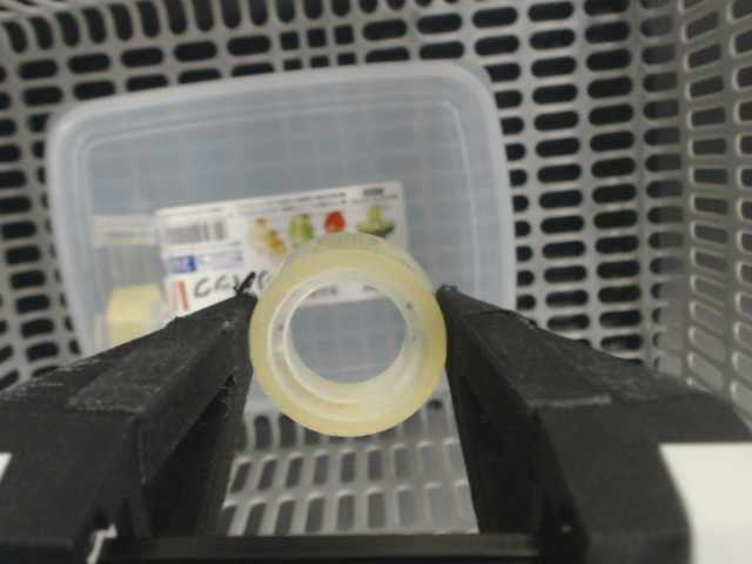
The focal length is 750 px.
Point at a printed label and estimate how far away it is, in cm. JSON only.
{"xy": [213, 243], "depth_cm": 33.9}
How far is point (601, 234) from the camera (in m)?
0.41
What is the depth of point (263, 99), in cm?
32.8
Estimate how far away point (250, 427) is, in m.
0.43
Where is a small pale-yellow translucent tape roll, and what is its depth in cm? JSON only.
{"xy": [327, 405], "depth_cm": 16.1}
